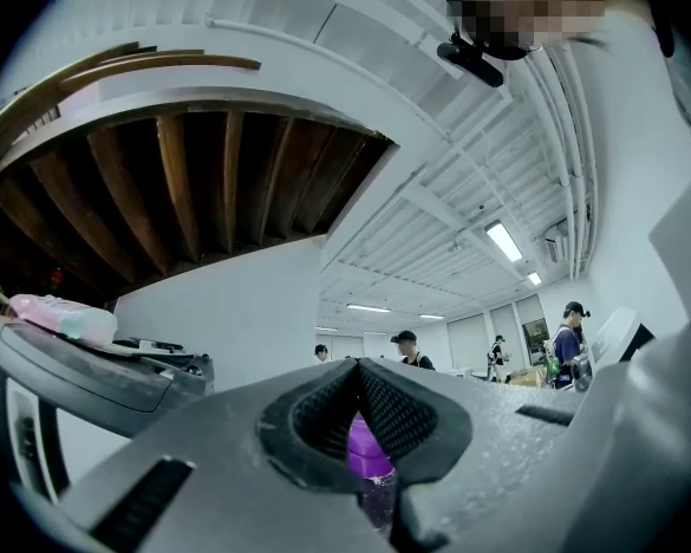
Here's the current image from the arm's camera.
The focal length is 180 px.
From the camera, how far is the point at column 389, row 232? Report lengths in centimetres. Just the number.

218.5

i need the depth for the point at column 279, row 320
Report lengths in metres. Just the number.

1.566

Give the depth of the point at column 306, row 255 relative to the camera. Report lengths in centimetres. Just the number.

189.7

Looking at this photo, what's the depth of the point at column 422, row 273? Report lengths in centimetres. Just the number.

313.3

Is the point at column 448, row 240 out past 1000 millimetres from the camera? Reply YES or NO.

YES

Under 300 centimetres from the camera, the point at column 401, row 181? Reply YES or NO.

YES

